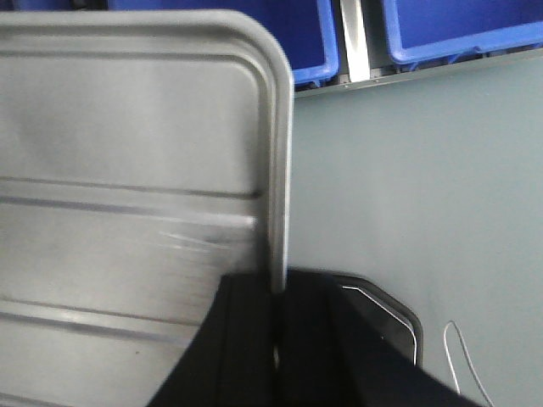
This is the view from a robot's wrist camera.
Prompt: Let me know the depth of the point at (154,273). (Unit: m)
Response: 0.132 m

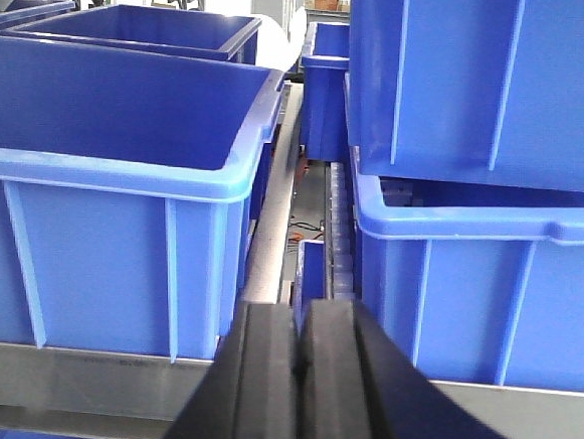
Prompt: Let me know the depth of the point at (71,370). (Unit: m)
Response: 0.380 m

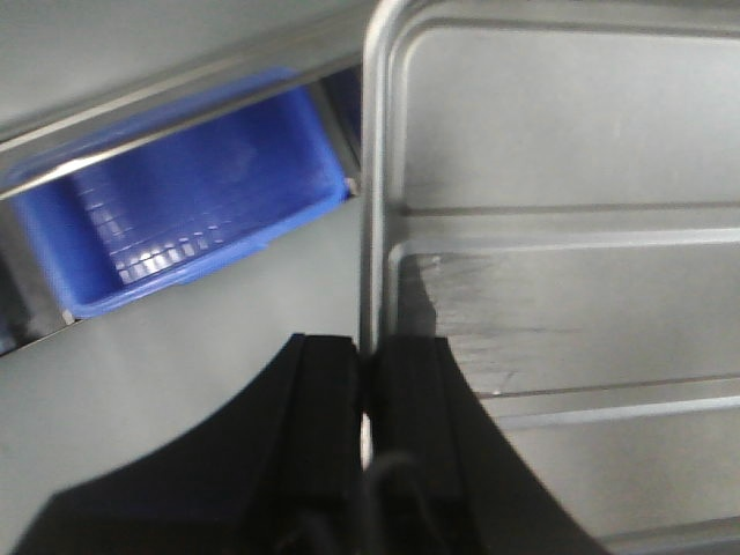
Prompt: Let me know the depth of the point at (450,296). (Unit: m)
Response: 0.145 m

